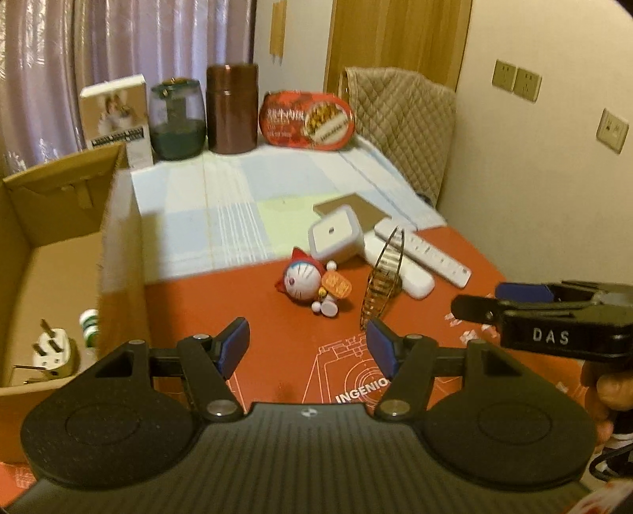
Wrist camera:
Of the red mat at (238,308) and the green-and-white bottle at (89,322), which is a longer way from the camera?
The red mat.
Of the hair clip at (381,286) and the spot at (282,418), which is a longer way from the camera?
The hair clip at (381,286).
Of the cat figurine at (309,283) and the spot at (424,393), which is a longer way from the camera?
The cat figurine at (309,283).
Of the spot at (476,213) and the cardboard box at (59,253), which is a longer way from the camera?
The spot at (476,213).
Of the spot at (127,55) and the spot at (190,320), which is a longer way from the camera?
The spot at (127,55).
Estimate the camera's range to the spot at (405,112).
72.8 cm.
Range to the spot at (498,203)?
79.2 cm.
Using depth, how far is the hair clip at (381,286) from the green-and-white bottle at (89,322)?
30.7 cm.
